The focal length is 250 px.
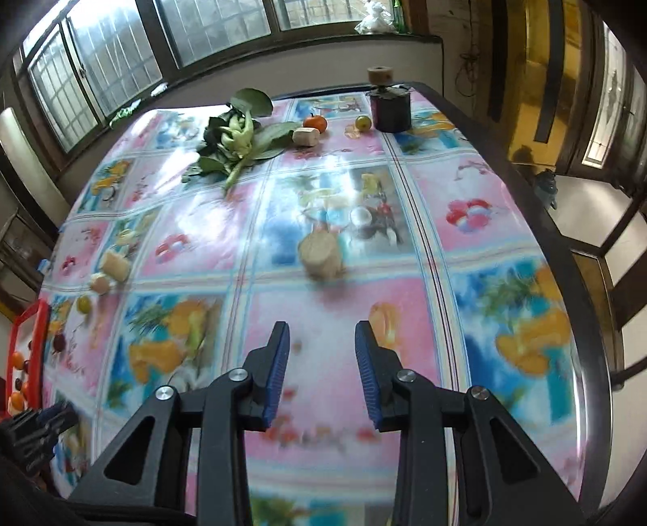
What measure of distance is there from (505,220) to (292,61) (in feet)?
3.758

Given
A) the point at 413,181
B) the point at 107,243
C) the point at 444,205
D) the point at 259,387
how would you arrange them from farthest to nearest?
the point at 107,243 > the point at 413,181 > the point at 444,205 > the point at 259,387

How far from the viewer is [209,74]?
836 mm

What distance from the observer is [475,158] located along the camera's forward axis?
0.226 m

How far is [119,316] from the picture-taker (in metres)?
0.197

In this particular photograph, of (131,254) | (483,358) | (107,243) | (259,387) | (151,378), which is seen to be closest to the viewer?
(259,387)

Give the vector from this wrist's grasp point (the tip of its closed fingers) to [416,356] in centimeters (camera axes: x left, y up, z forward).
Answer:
(-5.7, -1.8, 0.8)

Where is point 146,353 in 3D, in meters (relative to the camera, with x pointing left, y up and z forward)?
(0.152, -0.075, 0.169)

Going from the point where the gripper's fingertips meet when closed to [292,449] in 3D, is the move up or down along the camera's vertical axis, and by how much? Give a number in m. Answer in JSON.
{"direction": "down", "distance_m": 0.071}

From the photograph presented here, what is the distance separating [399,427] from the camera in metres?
0.066

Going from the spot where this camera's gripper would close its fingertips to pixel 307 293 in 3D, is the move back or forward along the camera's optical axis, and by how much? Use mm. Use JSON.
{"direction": "forward", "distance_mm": 48}

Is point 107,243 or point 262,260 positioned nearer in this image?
point 262,260

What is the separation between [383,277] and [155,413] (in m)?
0.156

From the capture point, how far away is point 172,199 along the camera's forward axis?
29.5 cm

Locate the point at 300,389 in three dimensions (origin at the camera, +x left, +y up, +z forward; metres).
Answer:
(0.012, -0.075, 0.139)

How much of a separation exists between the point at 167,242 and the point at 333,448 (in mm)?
257

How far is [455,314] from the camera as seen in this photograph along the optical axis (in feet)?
0.479

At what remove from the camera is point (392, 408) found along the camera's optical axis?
0.221ft

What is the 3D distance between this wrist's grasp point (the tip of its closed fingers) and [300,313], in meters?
0.043

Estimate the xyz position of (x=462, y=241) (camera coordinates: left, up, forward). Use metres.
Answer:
(-0.113, 0.020, 0.175)

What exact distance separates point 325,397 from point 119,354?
0.656 feet

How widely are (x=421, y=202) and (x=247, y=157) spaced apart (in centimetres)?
22.8

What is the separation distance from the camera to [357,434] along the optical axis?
0.117 metres

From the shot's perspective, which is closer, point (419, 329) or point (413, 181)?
point (419, 329)

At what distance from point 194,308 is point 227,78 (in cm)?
120.0

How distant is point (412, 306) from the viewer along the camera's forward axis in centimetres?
15.6

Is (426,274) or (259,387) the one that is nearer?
(259,387)
